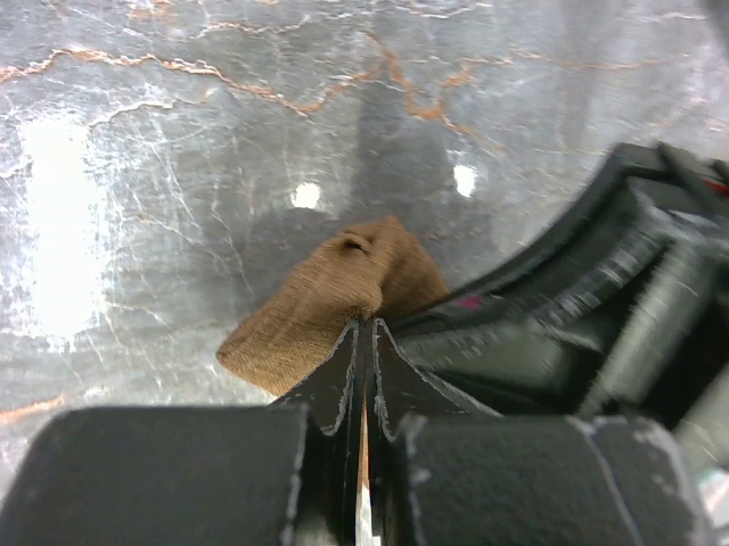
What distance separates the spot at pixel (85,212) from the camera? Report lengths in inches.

5.4

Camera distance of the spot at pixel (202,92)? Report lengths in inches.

5.5

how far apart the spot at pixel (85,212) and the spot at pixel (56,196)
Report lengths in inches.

0.3

